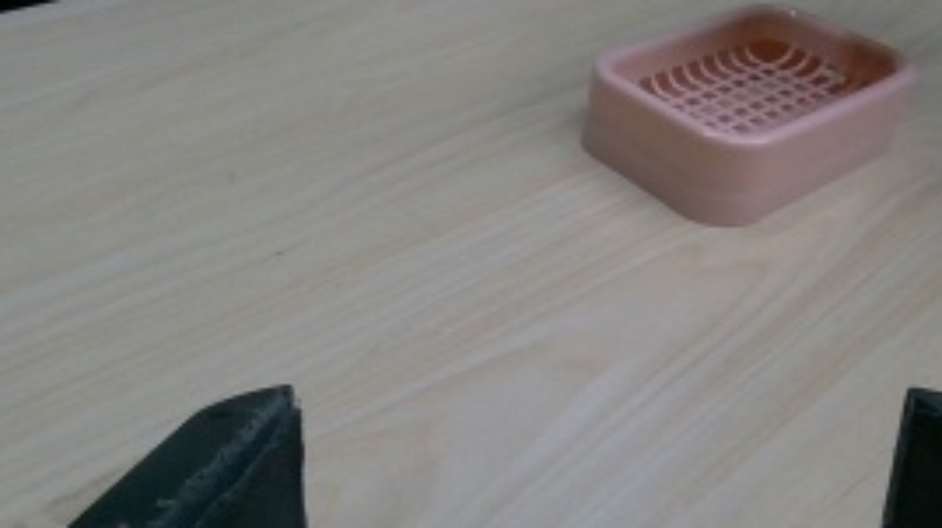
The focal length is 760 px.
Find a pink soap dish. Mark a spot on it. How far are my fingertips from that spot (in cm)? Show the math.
Where the fingertips would meet: at (593, 432), depth ≈ 11.4 cm
Pink soap dish: at (747, 106), depth ≈ 31.0 cm
Forward = object depth − fingertip depth = 31.0 − 11.4 = 19.6 cm
Right of the fingertips ≈ 8.0 cm
Down from the fingertips ≈ -12.0 cm
Distance = √(forward² + right² + down²) = √(19.6² + 8.0² + (-12.0)²) = 24.3 cm
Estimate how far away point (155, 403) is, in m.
0.214
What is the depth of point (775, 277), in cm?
26.4
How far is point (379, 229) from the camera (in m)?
0.271
